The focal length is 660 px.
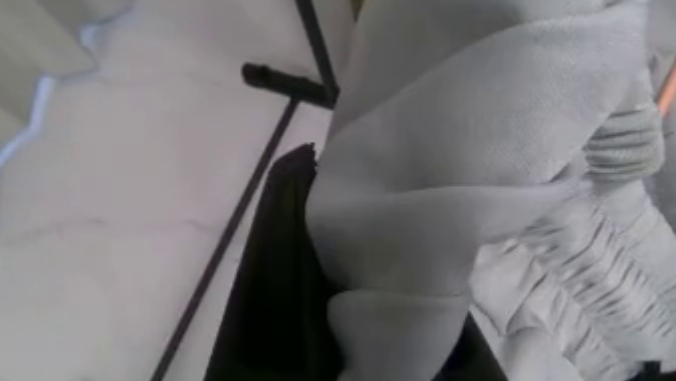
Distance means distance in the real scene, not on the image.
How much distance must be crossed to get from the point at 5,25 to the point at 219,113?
460mm

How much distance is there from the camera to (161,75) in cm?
137.7

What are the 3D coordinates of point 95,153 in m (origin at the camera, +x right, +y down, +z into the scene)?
(-0.511, -0.079, 1.331)

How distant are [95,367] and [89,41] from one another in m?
0.718

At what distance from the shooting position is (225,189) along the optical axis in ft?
4.120

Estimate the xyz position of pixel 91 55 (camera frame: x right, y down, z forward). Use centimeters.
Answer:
(-54.8, -30.2, 140.1)

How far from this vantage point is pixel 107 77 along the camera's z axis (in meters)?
1.396

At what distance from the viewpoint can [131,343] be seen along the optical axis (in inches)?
46.08

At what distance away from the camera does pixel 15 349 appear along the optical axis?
119.6 centimetres

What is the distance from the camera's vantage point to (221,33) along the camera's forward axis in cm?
139.2

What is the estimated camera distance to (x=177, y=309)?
3.873 feet

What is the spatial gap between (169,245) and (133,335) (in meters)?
0.180

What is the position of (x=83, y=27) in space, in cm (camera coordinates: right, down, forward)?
(-56.4, -36.3, 139.2)

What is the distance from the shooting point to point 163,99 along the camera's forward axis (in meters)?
1.354

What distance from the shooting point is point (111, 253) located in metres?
1.242

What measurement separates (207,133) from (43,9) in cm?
41.0

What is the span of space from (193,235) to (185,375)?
26.0 centimetres

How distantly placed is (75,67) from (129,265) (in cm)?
48.1
